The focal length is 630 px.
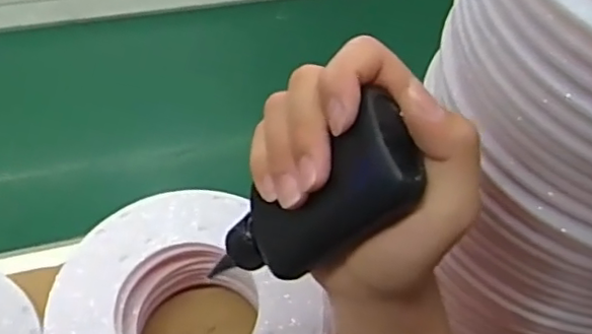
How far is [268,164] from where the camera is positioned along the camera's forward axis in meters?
0.28

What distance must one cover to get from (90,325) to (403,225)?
285 millimetres

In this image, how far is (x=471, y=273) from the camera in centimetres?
35.9

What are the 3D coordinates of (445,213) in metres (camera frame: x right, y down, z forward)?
(0.060, 0.019, 0.249)

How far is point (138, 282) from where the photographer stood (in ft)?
1.56

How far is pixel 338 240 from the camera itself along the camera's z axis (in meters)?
0.27

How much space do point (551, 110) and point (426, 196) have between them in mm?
63

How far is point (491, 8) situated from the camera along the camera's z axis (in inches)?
10.36

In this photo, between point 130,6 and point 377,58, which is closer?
point 377,58

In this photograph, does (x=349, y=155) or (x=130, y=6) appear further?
(x=130, y=6)

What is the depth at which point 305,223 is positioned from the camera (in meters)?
0.28

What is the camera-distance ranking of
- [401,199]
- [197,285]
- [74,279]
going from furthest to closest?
1. [197,285]
2. [74,279]
3. [401,199]

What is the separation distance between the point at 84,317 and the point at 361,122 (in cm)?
29.4

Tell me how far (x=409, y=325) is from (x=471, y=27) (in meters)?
0.14

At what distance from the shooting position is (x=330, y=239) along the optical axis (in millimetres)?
271

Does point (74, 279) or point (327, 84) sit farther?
point (74, 279)

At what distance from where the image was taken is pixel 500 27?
259 millimetres

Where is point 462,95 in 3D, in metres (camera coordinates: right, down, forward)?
(0.082, -0.035, 0.304)

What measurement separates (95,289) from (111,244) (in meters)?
0.04

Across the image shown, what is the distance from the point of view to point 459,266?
36.4 cm

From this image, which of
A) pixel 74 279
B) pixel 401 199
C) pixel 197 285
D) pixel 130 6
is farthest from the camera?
pixel 130 6

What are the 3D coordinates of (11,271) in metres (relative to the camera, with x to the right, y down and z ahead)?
(-0.247, 0.091, 0.555)

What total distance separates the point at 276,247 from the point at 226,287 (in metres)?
0.27
